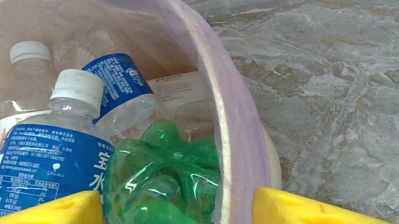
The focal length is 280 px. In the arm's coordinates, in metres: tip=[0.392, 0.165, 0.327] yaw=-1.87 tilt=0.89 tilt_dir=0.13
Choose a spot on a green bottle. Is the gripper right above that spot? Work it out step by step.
Green bottle: at (159, 189)
Where the gripper would land: (200, 201)
Offset right in the picture ≈ -0.013 m
Offset up in the picture ≈ 0.004 m
Picture right, in the arm's axes = (cos(yaw), sin(yaw)) = (cos(-1.87), sin(-1.87)) = (-0.295, -0.956)
Picture up, in the arm's axes = (-sin(yaw), cos(yaw)) = (0.956, -0.295)
Move = offset right × picture right + offset up × picture up = -0.013 × (-0.295, -0.956) + 0.004 × (0.956, -0.295) = (0.008, 0.011) m
New position = tip + move = (0.392, 0.165) + (0.008, 0.011) = (0.400, 0.176) m
Distance to move = √(0.008² + 0.011²) = 0.014 m
Lined up (within 0.02 m)? 0.014 < 0.02, so yes
